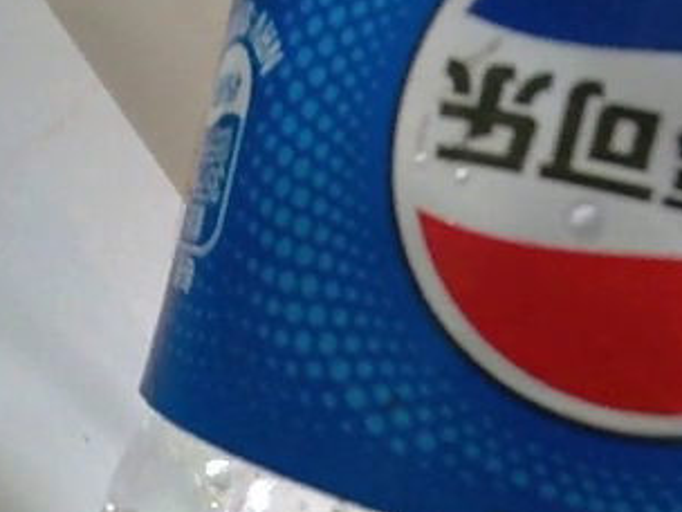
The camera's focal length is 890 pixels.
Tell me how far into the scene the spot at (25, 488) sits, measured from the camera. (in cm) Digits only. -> 31.5
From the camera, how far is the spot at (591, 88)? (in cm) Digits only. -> 5.8
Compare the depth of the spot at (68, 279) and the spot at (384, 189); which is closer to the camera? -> spot at (384, 189)
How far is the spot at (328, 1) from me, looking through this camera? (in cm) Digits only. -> 6.7
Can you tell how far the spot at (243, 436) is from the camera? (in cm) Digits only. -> 6.6
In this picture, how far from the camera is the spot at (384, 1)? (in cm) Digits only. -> 6.5
